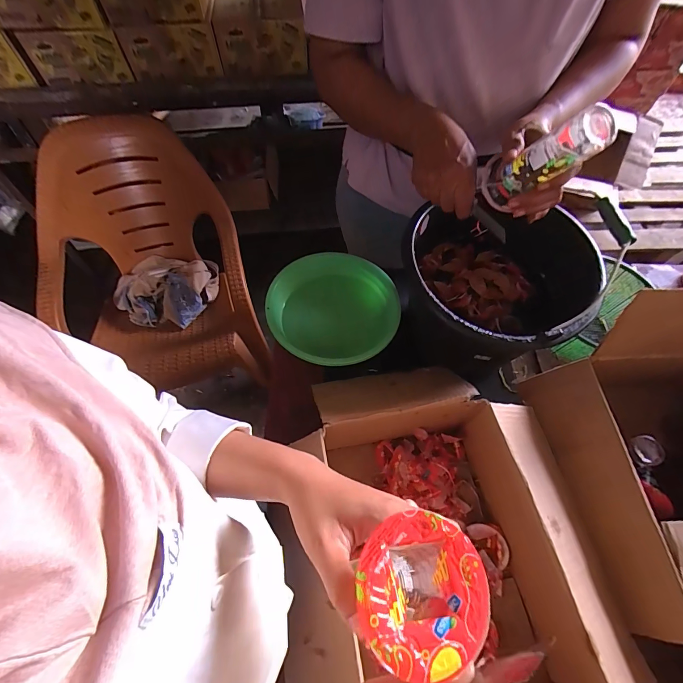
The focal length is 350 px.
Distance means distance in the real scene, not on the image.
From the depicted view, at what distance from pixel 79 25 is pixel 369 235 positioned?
855mm

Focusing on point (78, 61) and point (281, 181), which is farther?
point (281, 181)

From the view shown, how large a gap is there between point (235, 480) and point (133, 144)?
1.127 m

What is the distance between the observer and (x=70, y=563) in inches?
5.56

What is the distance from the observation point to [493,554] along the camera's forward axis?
488 millimetres

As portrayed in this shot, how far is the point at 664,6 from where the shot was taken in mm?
1782

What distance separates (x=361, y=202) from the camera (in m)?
0.703

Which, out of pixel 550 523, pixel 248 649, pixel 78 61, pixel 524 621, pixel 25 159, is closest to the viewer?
pixel 248 649

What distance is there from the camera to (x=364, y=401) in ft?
1.657

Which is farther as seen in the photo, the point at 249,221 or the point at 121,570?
the point at 249,221

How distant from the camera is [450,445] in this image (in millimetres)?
567

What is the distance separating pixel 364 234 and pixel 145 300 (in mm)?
761

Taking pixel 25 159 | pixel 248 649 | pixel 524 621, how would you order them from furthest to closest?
pixel 25 159 > pixel 524 621 > pixel 248 649

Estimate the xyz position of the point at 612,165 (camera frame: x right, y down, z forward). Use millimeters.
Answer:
(1254, -813, 1626)

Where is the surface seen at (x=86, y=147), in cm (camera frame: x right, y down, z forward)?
(-72.1, -55.0, 99.7)

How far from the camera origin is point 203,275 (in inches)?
44.30

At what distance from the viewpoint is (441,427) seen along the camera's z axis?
0.554 metres

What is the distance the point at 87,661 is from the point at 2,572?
0.202 feet

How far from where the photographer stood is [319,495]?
236 mm

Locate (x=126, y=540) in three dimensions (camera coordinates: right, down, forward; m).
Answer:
(-0.106, 0.098, 0.173)

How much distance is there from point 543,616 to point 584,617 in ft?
0.436

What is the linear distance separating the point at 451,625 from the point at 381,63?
706mm

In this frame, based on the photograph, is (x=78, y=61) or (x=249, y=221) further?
(x=249, y=221)
